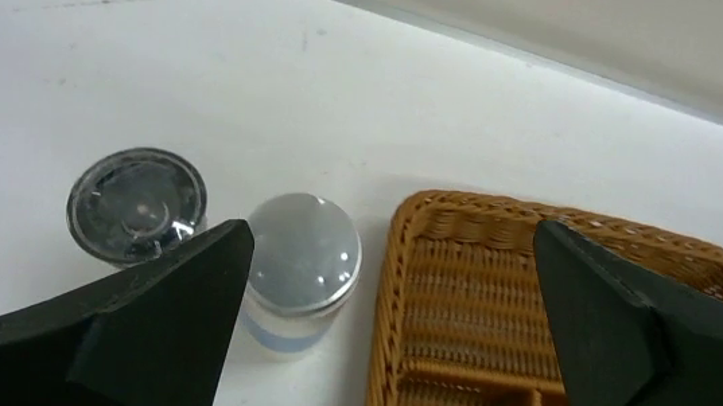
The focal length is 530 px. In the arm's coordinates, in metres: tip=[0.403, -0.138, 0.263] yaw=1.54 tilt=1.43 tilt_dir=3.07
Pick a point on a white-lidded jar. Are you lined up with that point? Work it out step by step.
White-lidded jar: pixel (304, 268)
Where the gripper would land if it went straight down: (301, 379)
Error right in the picture ≈ -0.016 m
Error up in the picture ≈ 0.025 m
Picture right, in the arm's axes = (cos(yaw), sin(yaw)) = (cos(1.54), sin(1.54)) = (0.031, 1.000)
Picture up, in the arm's axes = (-sin(yaw), cos(yaw)) = (-1.000, 0.031)
Move = error right × picture right + error up × picture up = -0.016 × (0.031, 1.000) + 0.025 × (-1.000, 0.031) = (-0.025, -0.015) m
New position = tip + move = (0.403, -0.138) + (-0.025, -0.015) = (0.378, -0.153) m
Length of the move = √((-0.025)² + (-0.015)²) = 0.029 m
Lined up (within 0.02 m)? 0.029 ≥ 0.02, so no
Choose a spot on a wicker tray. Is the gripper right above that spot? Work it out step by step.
Wicker tray: pixel (466, 402)
Where the gripper would land if it went straight down: (301, 379)
Error right in the picture ≈ 0.114 m
Error up in the picture ≈ -0.011 m
Picture right, in the arm's axes = (cos(yaw), sin(yaw)) = (cos(1.54), sin(1.54)) = (0.031, 1.000)
Picture up, in the arm's axes = (-sin(yaw), cos(yaw)) = (-1.000, 0.031)
Move = error right × picture right + error up × picture up = 0.114 × (0.031, 1.000) + (-0.011) × (-1.000, 0.031) = (0.015, 0.114) m
New position = tip + move = (0.403, -0.138) + (0.015, 0.114) = (0.418, -0.024) m
Length of the move = √(0.015² + 0.114²) = 0.115 m
Lined up (within 0.02 m)? 0.115 ≥ 0.02, so no
